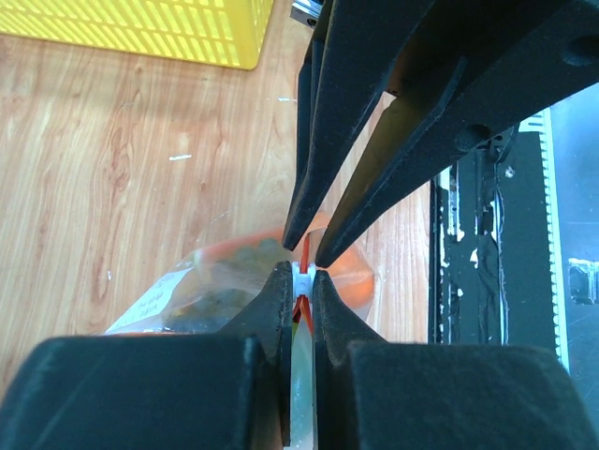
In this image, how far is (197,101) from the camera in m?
0.45

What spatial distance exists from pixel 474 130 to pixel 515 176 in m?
0.37

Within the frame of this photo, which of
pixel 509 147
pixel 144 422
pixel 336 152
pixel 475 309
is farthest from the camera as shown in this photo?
pixel 509 147

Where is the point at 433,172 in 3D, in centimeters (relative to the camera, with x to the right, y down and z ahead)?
(3.9, -1.7, 11.1)

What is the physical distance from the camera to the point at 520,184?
0.41 meters

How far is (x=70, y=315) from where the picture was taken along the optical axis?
39.4 cm

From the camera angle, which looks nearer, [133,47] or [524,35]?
[524,35]

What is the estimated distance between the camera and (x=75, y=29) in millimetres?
420

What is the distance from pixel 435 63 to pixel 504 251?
0.35 meters

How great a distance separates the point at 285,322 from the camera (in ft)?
0.29

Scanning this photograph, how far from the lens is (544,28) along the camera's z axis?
2.74 inches

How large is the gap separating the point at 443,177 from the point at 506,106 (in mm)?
348

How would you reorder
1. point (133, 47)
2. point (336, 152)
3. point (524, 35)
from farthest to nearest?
point (133, 47) > point (336, 152) > point (524, 35)

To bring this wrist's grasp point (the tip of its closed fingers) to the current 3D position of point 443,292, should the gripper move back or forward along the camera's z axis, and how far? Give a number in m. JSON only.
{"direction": "forward", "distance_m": 0.239}

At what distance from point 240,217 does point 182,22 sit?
0.685 ft

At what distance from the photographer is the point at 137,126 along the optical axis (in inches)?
17.42

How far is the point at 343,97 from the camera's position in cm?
9.7

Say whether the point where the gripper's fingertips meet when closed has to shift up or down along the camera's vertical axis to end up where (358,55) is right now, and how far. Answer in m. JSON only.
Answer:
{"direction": "up", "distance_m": 0.060}

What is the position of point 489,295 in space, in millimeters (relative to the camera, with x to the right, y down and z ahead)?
(194, 71, 384)

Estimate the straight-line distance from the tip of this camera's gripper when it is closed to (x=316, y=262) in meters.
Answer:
0.007

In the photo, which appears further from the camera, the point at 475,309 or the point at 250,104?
the point at 250,104

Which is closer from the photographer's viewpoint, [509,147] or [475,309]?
[475,309]

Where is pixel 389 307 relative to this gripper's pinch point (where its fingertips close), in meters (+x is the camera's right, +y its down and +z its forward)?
(0.090, 0.065, 0.237)

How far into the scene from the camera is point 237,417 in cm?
3.1

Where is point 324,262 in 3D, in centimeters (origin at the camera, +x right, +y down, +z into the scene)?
(0.8, 1.3, 14.7)

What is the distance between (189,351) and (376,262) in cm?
37.5
